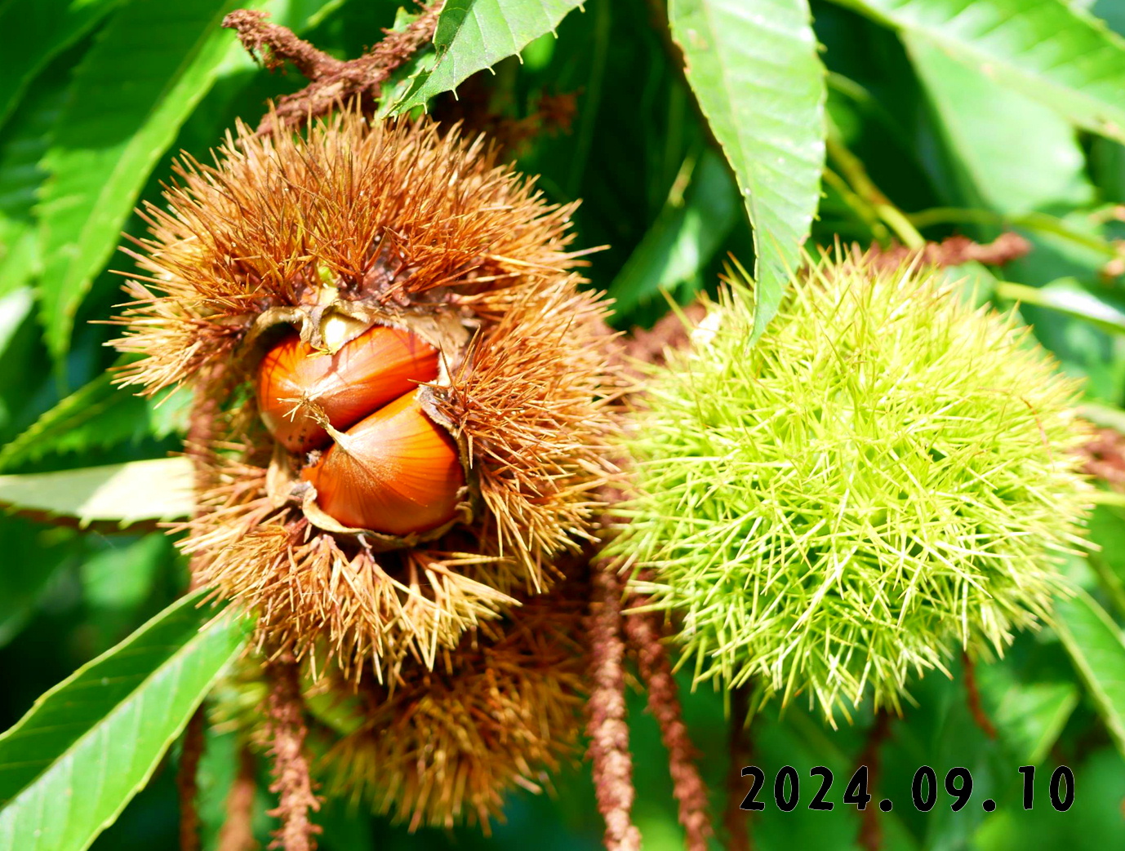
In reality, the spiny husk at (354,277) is nine centimetres wide.
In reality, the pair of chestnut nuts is three centimetres wide.
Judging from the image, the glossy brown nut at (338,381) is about three centimetres long.
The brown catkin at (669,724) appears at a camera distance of twenty-two centimetres.
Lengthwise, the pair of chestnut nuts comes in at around four centimetres.
